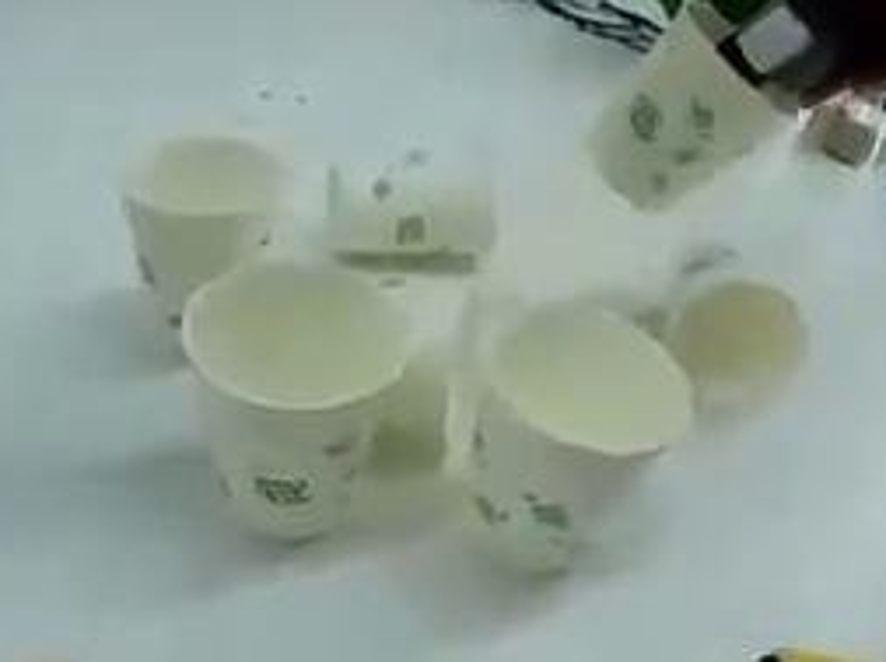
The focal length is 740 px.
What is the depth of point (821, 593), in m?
0.280
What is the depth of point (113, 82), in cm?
58.1
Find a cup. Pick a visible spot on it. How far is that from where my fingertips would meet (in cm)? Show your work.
Where the fingertips would meet: pixel (411, 618), depth: about 12.4 cm
Cup: pixel (302, 348), depth: about 24.1 cm
Ahead = object depth - fingertip depth = 24.1 - 12.4 = 11.7 cm
Right of the fingertips: about -3.8 cm
Down from the fingertips: about -4.5 cm
Total distance = sqrt(ahead^2 + right^2 + down^2) = sqrt(11.7^2 + (-3.8)^2 + (-4.5)^2) = 13.1 cm
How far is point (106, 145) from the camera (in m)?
0.488
